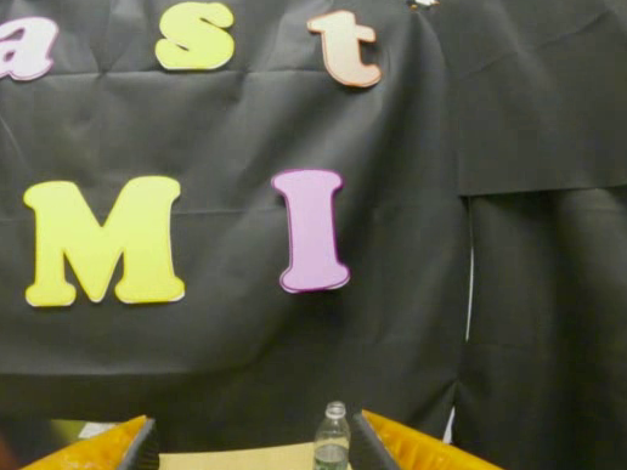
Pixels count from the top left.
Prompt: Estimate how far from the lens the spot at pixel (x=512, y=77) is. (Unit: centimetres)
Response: Maybe 78.5 centimetres.

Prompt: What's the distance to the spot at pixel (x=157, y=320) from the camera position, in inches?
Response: Around 29.4 inches.

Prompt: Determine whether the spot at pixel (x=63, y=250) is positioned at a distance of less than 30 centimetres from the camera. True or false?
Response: False.

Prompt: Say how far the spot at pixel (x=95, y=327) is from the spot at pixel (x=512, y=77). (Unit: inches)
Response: The distance is about 45.9 inches.

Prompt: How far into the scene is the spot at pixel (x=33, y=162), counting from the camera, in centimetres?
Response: Roughly 66.9 centimetres.

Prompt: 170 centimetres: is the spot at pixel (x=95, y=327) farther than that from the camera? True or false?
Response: False.

